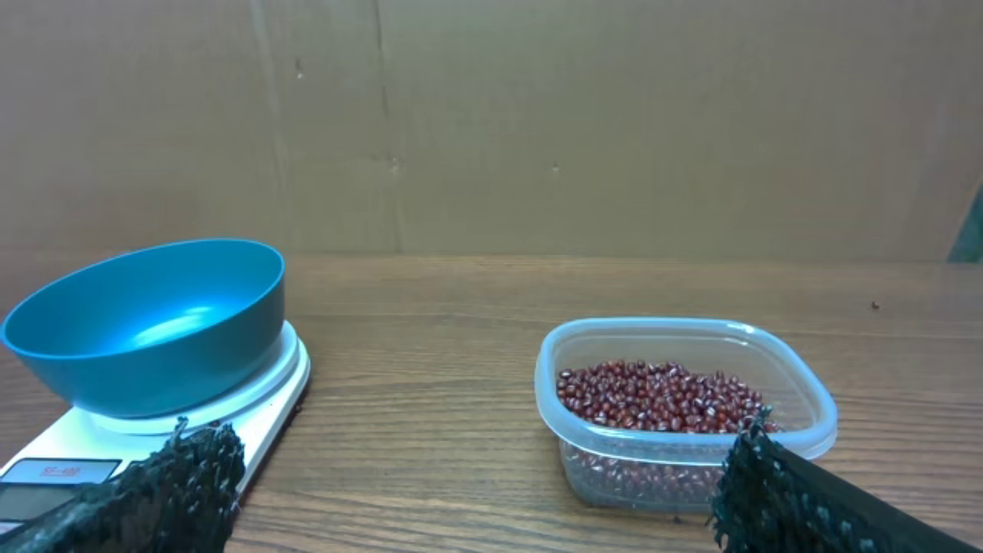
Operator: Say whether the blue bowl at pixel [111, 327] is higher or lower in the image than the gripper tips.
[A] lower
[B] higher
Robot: [B] higher
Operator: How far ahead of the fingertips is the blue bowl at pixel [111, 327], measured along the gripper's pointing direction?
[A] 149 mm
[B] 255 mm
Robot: [B] 255 mm
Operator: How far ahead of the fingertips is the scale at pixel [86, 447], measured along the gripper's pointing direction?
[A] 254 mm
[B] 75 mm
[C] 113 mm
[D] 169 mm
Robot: [D] 169 mm
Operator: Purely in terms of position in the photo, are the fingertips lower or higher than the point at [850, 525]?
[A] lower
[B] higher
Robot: [B] higher
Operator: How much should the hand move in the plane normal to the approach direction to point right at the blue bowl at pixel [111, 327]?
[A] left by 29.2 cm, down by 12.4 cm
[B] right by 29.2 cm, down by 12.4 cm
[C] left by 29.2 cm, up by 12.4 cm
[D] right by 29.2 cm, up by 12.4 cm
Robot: [A] left by 29.2 cm, down by 12.4 cm
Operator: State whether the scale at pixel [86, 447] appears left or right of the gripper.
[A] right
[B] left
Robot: [B] left
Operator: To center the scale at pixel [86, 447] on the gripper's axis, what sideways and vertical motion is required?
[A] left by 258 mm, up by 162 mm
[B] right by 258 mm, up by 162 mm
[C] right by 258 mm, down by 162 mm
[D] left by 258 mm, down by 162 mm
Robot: [D] left by 258 mm, down by 162 mm
